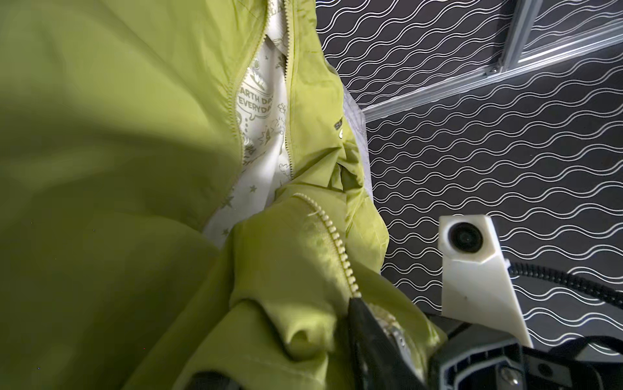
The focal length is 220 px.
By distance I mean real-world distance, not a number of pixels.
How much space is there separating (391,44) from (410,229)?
0.471 metres

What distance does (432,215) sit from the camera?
0.627 meters

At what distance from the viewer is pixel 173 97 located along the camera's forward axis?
127 millimetres

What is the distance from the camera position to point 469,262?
15.8 centimetres

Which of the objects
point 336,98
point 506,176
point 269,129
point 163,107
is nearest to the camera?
point 163,107

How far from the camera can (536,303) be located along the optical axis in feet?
1.567

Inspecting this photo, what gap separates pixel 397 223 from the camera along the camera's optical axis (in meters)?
0.675

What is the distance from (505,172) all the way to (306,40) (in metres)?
0.622

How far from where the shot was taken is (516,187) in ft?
1.779

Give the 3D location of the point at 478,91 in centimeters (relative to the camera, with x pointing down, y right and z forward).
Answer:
(-25.2, 50.3, 63.0)

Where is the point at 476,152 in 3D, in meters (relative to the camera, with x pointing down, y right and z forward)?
(-0.081, 0.474, 0.601)

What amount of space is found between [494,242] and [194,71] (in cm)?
23.8

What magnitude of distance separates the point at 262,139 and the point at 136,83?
0.398 feet

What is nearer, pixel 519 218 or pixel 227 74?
pixel 227 74

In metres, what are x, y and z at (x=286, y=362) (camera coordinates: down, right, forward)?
(0.050, -0.006, 0.065)

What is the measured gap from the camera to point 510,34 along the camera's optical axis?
0.489 metres

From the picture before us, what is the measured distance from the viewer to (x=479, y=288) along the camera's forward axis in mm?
155

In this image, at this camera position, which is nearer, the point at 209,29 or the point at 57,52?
the point at 57,52

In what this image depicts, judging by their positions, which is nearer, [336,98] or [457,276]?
[457,276]

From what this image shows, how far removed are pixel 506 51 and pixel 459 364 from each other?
717 millimetres

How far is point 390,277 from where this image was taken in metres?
0.652

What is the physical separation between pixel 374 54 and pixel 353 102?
14.6 centimetres

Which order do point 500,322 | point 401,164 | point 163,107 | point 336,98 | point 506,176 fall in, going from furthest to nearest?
point 401,164 > point 506,176 > point 336,98 > point 500,322 > point 163,107
